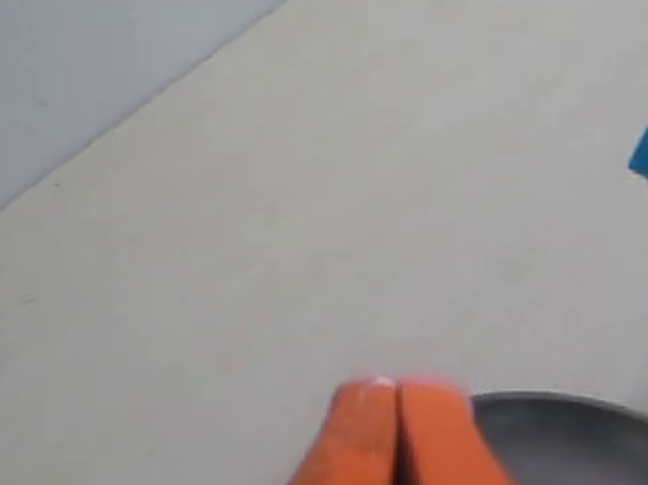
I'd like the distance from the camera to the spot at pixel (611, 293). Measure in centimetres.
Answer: 43.6 cm or so.
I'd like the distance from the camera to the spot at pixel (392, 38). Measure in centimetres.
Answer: 58.7 cm or so.
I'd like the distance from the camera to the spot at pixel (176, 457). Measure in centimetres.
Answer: 45.6 cm or so.
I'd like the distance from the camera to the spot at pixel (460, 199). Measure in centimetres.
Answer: 49.7 cm or so.
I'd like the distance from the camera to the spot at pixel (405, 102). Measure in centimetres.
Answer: 55.2 cm or so.
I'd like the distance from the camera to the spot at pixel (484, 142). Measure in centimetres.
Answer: 51.5 cm or so.
